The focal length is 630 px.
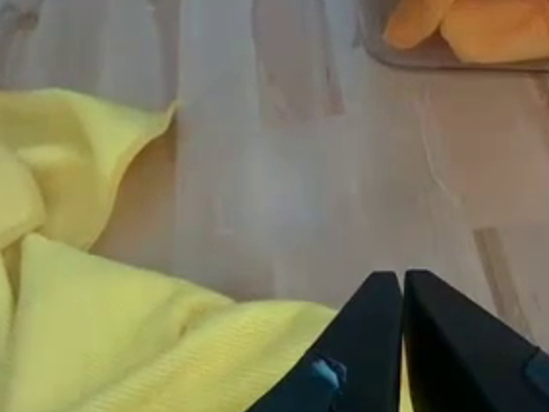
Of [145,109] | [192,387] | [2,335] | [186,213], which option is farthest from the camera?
[145,109]

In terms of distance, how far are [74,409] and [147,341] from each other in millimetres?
35

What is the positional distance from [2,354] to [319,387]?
209 millimetres

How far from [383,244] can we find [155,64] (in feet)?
0.582

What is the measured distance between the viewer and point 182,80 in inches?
14.00

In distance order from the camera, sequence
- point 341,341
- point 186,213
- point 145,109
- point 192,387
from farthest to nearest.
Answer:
1. point 145,109
2. point 186,213
3. point 192,387
4. point 341,341

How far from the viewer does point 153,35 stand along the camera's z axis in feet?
1.257

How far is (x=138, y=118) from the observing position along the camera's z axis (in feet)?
1.046

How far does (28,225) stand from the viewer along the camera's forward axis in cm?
28.6

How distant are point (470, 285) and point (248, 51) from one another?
188mm

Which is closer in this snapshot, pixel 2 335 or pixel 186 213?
pixel 2 335

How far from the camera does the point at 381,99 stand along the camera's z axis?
321 mm

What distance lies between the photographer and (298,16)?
0.371 metres

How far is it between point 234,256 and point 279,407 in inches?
8.59

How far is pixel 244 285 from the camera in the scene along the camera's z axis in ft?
0.893

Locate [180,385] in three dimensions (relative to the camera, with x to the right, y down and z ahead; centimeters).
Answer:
(-3.1, 6.2, 22.3)

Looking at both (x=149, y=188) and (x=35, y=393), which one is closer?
(x=35, y=393)

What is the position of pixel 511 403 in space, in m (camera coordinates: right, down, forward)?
(0.024, 0.020, 0.062)

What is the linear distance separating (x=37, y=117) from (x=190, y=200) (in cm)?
9.3

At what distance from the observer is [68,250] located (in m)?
0.276

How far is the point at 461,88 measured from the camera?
1.036 feet

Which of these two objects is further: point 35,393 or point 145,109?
point 145,109

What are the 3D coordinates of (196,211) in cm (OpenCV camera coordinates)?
(-3.5, 0.3, 29.9)
